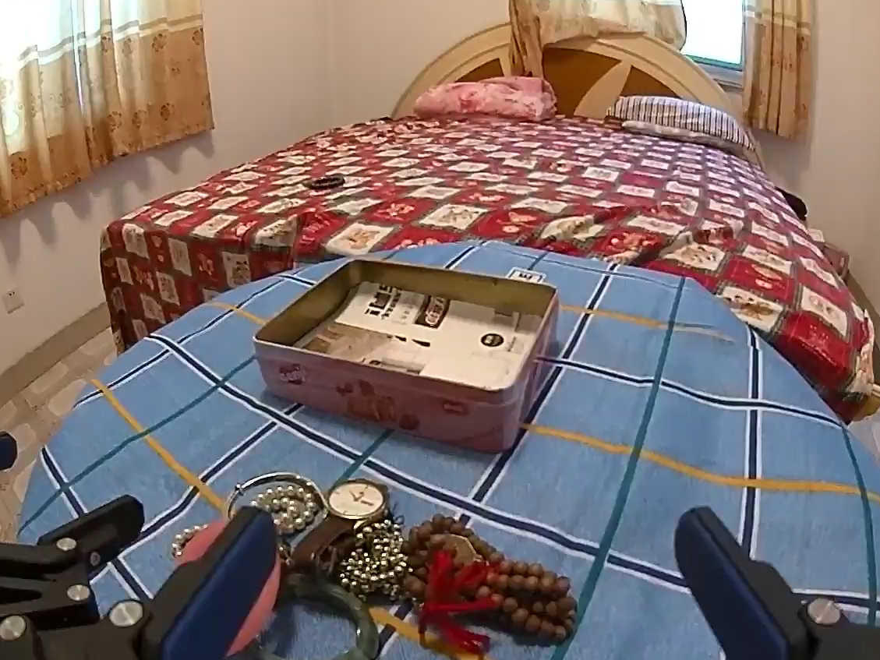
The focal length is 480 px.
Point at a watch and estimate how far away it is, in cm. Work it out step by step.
Pixel: (358, 499)
Opposite edges: (327, 501), (389, 501)
Size in the image = 389 - 327 = 62 px
Physical size: about 3.4 cm
Distance from the camera = focal length * physical size / size in the image = 480 * 3.4 / 62 = 26.3 cm
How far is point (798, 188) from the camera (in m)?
1.778
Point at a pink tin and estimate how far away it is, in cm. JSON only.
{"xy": [462, 414], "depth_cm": 28.2}
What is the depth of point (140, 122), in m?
1.426
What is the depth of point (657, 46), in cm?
170.9
